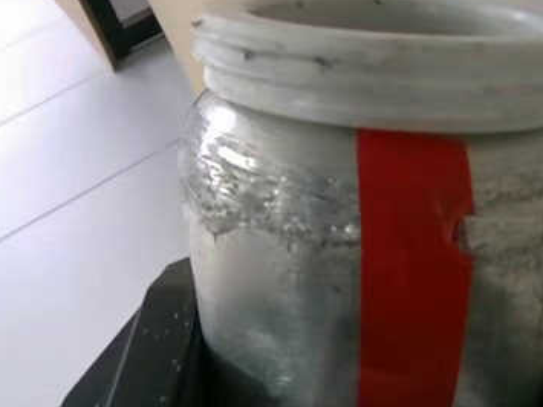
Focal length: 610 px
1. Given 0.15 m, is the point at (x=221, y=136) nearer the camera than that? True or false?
true
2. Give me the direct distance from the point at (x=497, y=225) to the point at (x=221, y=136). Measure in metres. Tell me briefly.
Roughly 0.029 m.
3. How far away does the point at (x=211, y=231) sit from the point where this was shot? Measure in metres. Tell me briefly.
Around 0.063 m.
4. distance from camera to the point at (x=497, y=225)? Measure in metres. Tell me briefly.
0.056 m or so.
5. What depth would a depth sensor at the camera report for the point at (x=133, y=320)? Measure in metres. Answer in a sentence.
It's 0.073 m away.
